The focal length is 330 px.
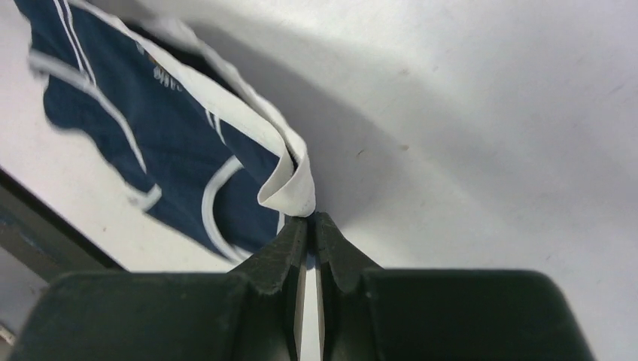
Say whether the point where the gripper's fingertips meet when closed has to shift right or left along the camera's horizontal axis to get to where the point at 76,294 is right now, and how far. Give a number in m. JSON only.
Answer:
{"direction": "left", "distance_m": 0.021}

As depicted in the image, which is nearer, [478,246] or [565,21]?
[565,21]

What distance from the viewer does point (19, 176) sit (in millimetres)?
364

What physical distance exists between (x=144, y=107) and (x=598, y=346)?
1.198 ft

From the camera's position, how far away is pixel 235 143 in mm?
224

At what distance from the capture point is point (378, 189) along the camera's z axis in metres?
0.225

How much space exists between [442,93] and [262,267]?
0.149 meters

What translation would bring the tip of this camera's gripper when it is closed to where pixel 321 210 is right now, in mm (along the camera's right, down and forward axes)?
(7, 5, 100)

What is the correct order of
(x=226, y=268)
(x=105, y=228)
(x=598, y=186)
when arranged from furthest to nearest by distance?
1. (x=105, y=228)
2. (x=226, y=268)
3. (x=598, y=186)

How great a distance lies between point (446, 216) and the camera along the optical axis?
21.7cm

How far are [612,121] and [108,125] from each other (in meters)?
0.333

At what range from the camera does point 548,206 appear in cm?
19.2

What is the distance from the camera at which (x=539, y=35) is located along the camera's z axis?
0.157m

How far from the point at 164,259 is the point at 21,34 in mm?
233

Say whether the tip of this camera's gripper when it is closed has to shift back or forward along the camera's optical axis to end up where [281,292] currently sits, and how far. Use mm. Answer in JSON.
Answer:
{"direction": "back", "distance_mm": 80}

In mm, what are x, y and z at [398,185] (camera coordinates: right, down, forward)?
(55, 3, 218)

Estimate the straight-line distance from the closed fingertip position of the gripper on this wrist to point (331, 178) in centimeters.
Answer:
8.7

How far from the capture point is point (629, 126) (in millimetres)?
162

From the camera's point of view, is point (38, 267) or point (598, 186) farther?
point (38, 267)

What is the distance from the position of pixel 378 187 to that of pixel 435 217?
1.71 inches

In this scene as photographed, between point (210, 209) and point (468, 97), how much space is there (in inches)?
7.99

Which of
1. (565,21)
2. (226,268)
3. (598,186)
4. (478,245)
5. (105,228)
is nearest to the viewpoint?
(565,21)

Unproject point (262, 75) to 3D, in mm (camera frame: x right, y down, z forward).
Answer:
(-35, -68, 213)

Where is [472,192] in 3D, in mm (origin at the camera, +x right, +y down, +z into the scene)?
(98, 8, 204)

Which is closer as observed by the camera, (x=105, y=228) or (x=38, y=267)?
(x=105, y=228)

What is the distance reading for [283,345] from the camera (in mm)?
76

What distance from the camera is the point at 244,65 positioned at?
0.214m
